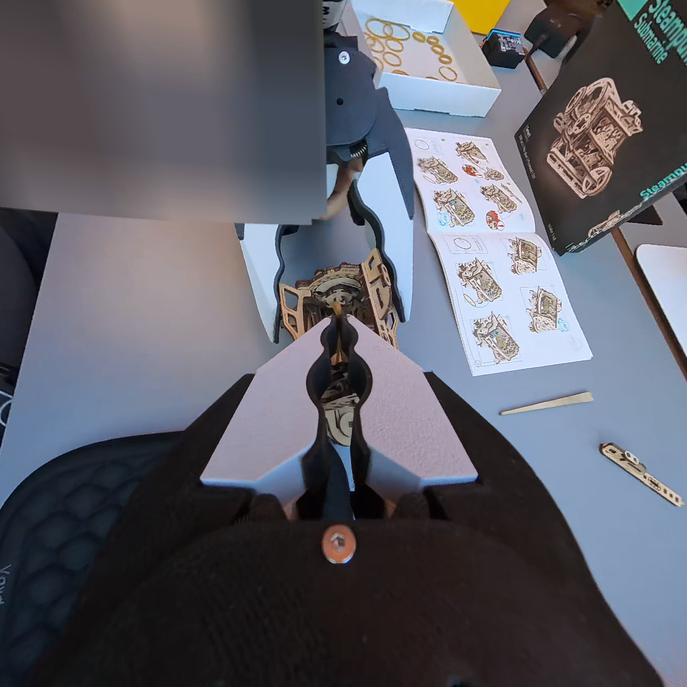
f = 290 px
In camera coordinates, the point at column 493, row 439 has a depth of 0.073 m.
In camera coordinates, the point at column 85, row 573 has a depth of 0.141 m.
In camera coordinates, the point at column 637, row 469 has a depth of 0.247 m.
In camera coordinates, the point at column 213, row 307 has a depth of 0.219 m.
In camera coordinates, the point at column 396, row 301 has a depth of 0.191 m.
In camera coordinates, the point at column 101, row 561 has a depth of 0.051 m.
